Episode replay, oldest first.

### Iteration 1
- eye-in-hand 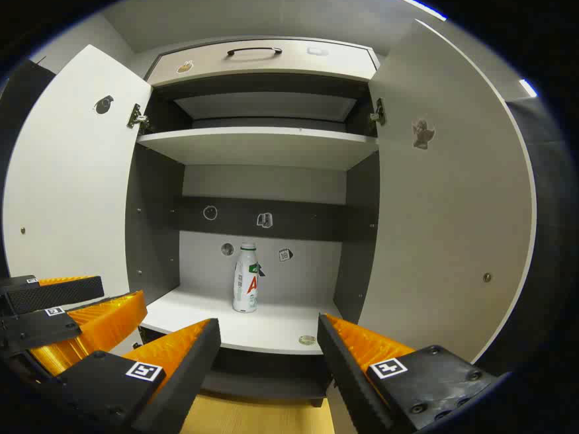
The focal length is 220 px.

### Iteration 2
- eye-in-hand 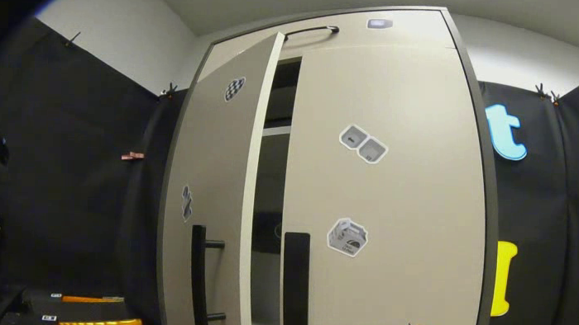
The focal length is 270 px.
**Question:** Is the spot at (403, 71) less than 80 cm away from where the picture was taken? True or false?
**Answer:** True.

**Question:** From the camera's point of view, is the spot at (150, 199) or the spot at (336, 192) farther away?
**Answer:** The spot at (150, 199).

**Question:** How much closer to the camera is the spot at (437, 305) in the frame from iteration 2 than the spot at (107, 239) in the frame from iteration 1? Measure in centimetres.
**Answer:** 5.7 cm.

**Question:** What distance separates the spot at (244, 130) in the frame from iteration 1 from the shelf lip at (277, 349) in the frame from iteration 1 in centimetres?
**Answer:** 47.8 cm.

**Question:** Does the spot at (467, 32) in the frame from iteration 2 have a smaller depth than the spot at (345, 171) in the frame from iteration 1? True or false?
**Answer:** False.

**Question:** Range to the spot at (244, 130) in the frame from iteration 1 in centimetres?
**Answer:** 35.1 cm.

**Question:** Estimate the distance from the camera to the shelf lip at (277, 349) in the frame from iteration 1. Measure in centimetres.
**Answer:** 33.7 cm.

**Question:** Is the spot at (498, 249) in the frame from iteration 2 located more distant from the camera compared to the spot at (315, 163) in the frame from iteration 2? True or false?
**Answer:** True.

